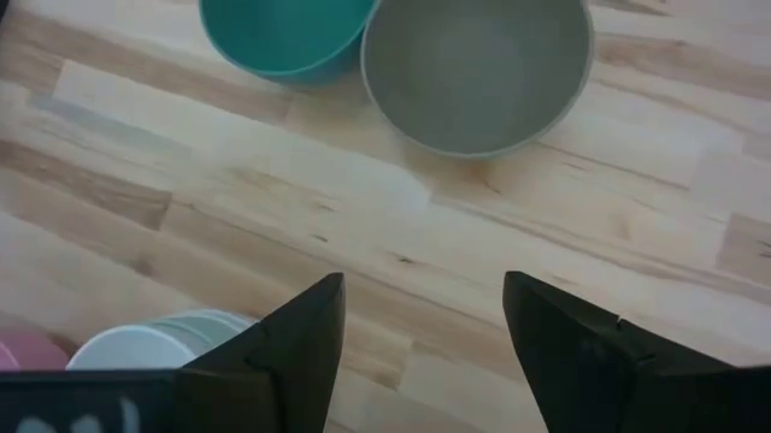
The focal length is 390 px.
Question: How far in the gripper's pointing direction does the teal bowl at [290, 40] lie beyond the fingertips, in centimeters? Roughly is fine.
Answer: 29 cm

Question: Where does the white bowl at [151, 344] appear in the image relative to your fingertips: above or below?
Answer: below

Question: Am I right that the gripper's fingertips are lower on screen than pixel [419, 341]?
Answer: no

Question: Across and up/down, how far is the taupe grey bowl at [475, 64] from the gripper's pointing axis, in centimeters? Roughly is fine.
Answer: right 6 cm, then up 6 cm

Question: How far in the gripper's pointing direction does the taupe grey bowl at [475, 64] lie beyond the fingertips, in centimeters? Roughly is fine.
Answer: 23 cm

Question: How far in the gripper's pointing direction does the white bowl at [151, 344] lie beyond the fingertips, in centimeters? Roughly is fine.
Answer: 10 cm

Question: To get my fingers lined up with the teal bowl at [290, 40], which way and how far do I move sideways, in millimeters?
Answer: left 97 mm

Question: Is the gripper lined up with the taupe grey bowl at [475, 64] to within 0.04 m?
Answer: no

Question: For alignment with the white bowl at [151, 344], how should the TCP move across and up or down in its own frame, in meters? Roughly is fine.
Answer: left 0.16 m, then down 0.10 m

